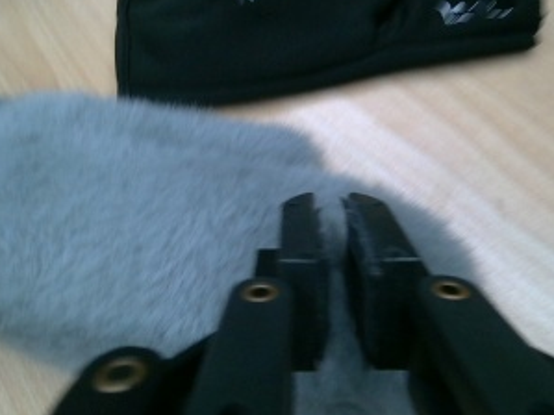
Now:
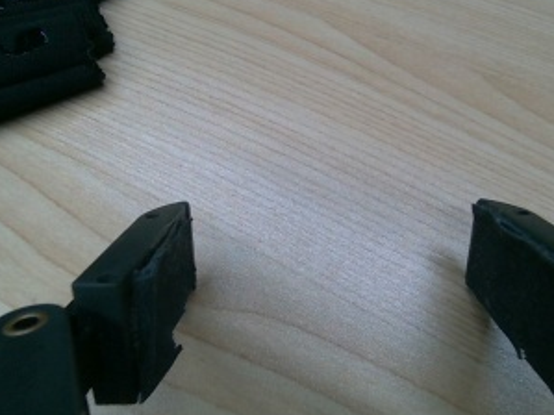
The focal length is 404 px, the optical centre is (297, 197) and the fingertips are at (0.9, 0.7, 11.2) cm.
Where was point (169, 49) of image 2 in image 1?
out of view
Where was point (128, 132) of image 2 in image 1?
out of view
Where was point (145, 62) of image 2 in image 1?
out of view
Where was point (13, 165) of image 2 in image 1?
[468, 97]
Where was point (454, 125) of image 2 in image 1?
out of view
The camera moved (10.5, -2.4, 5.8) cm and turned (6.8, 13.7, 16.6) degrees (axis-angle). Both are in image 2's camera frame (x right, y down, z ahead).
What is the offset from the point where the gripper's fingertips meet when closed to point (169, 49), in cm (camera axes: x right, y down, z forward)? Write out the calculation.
In image 1: out of view, so can't triangulate
Depth: about 14.9 cm
Right of the camera = (x - centre x) * depth / focal length = (169 - 297) * 14.9 / 404 = -4.7 cm
Down from the camera = (y - centre y) * depth / focal length = (49 - 197) * 14.9 / 404 = -5.5 cm
From the fingertips = (right, down, depth) - fingertips = (-4.7, -5.5, 14.9) - (0.9, 0.7, 11.2) = (-5.6, -6.2, 3.7) cm
Between the fingers? no
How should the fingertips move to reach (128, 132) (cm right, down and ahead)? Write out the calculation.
In image 1: out of view, so can't triangulate
Depth: about 12.9 cm
Right of the camera = (x - centre x) * depth / focal length = (128 - 297) * 12.9 / 404 = -5.4 cm
Down from the camera = (y - centre y) * depth / focal length = (132 - 197) * 12.9 / 404 = -2.1 cm
From the fingertips = (right, down, depth) - fingertips = (-5.4, -2.1, 12.9) - (0.9, 0.7, 11.2) = (-6.3, -2.8, 1.7) cm
Between the fingers? no
